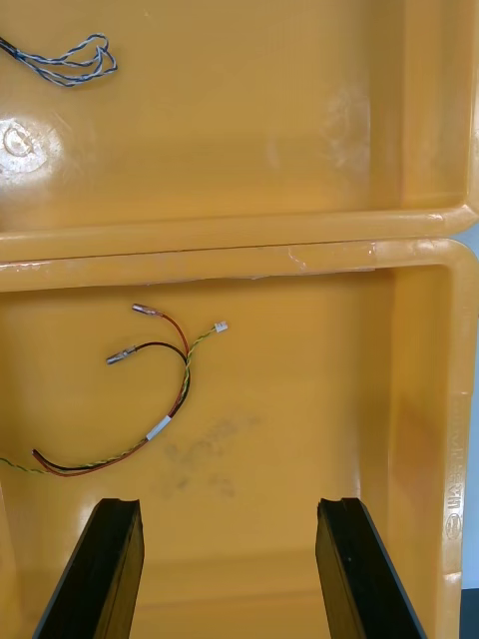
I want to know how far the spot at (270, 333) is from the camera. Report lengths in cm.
~28.5 centimetres
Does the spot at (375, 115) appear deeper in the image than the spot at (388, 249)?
Yes
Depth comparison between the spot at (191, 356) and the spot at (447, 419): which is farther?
The spot at (191, 356)
